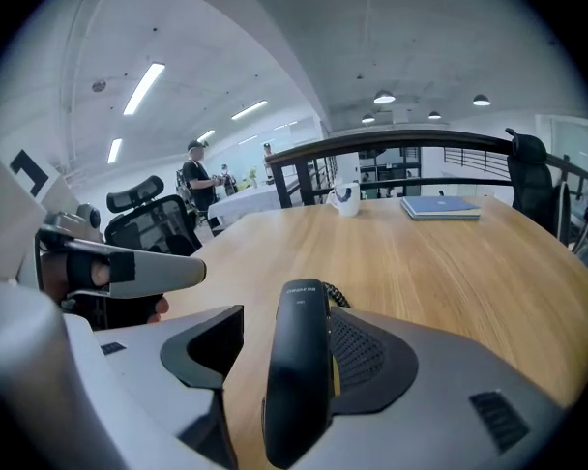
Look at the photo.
How far back from the lens is the white mug seen at (344, 197)? Roughly is fine. Tell me briefly. 403 millimeters.
How far back from the lens is the point at (238, 169)? Roughly is fine. Tell me briefly. 4648 millimeters.
How far back from the lens is the point at (343, 342)? Roughly is fine. Tell me briefly. 67 millimeters.
